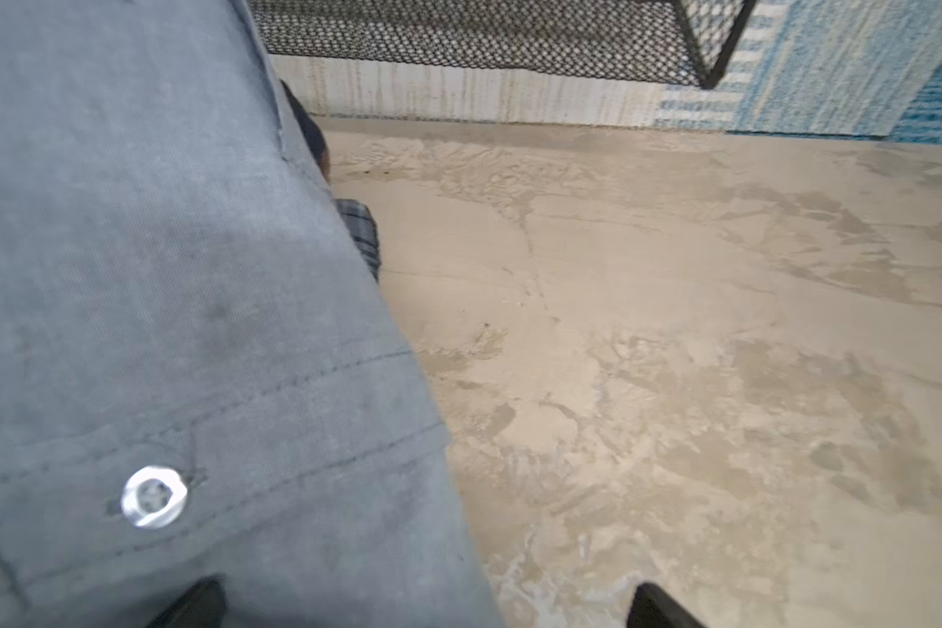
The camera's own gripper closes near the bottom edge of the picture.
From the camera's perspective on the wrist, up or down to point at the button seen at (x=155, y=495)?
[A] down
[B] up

B

